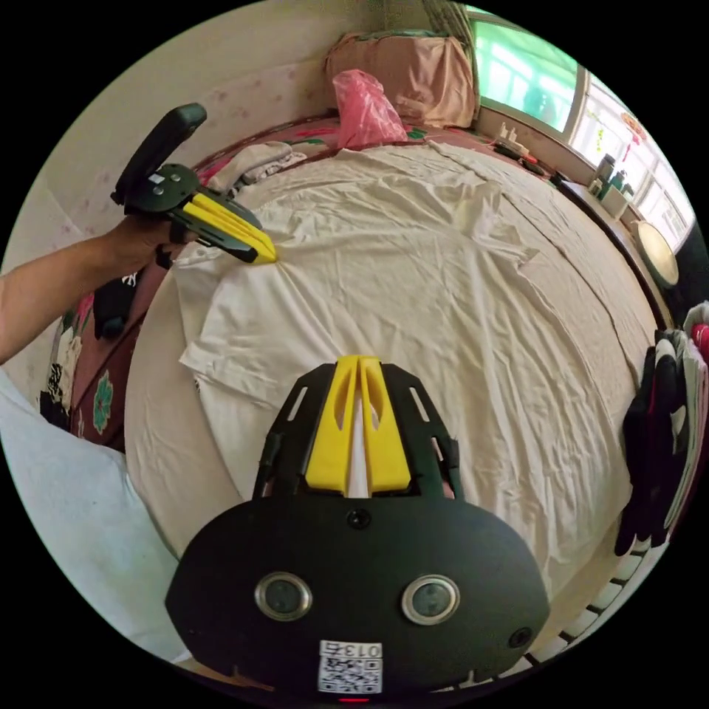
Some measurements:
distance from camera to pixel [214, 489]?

6.4 in

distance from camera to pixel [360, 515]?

1.9 in

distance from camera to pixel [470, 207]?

9.8 in

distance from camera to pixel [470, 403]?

6.8 in

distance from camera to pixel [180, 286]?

9.5 in

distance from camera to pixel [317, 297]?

8.5 in

